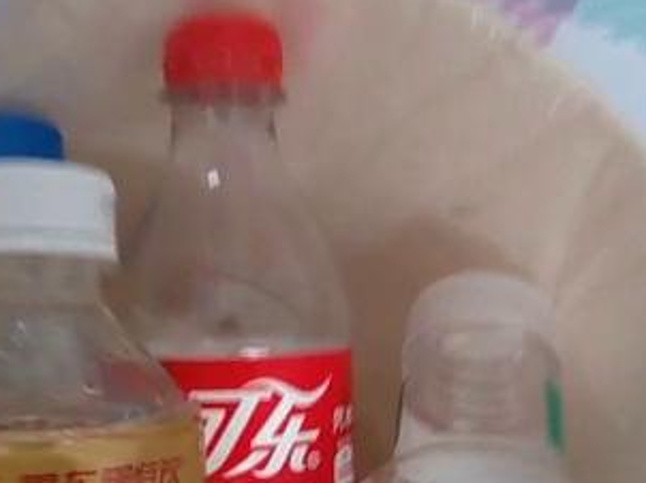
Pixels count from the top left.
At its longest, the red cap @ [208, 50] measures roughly 1.2 in.
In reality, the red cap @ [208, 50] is 0.7 in wide.
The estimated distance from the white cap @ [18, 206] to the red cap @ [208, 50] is 2.7 in.
